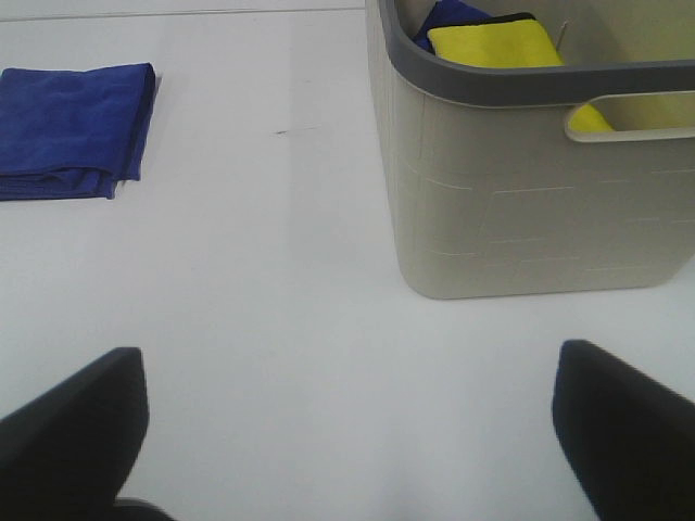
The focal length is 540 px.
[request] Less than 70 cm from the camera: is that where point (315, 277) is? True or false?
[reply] True
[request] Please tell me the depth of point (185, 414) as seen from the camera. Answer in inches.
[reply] Around 14.4 in.
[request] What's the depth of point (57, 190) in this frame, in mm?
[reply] It's 488 mm away.
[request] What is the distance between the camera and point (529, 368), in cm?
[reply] Depth: 38.4 cm.
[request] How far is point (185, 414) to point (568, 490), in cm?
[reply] About 24.8 cm, straight-line.
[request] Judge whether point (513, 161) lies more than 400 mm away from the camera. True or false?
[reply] False
